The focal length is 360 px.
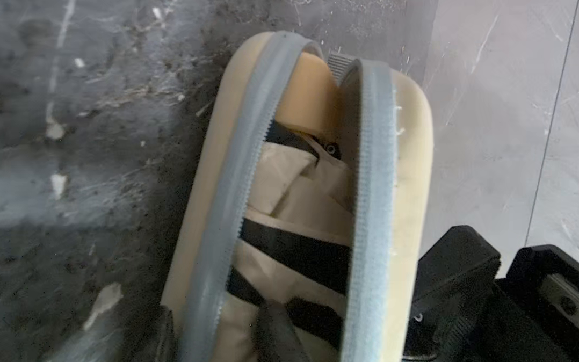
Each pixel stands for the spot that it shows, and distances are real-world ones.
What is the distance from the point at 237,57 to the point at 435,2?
23.76 inches

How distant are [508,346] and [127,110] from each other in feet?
0.579

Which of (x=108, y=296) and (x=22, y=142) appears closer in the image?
(x=22, y=142)

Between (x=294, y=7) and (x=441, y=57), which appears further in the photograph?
(x=441, y=57)

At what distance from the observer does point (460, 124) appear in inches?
27.05

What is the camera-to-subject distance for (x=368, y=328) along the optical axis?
0.092 meters

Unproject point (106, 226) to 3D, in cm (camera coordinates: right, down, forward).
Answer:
(-4.9, 1.2, 9.2)

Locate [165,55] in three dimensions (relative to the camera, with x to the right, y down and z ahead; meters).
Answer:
(-0.036, -0.034, 0.096)

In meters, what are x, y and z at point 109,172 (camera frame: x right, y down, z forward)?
(-0.047, -0.002, 0.088)

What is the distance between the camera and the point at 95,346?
9.9cm

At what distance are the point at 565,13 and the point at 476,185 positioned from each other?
0.277 meters

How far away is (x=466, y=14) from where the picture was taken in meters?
0.660

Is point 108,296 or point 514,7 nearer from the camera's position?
point 108,296

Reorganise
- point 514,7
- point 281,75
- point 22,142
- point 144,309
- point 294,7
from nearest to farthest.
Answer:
point 22,142, point 281,75, point 144,309, point 294,7, point 514,7

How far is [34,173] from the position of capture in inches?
2.72

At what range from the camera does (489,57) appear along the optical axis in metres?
0.658

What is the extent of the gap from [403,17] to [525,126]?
0.365 meters

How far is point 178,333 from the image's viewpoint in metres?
0.086

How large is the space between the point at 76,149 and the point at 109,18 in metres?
0.031

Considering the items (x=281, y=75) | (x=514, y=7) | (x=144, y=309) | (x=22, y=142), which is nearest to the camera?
(x=22, y=142)

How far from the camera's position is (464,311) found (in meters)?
0.178

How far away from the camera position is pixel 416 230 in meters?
0.103

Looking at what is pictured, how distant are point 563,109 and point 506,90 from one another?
0.074 metres
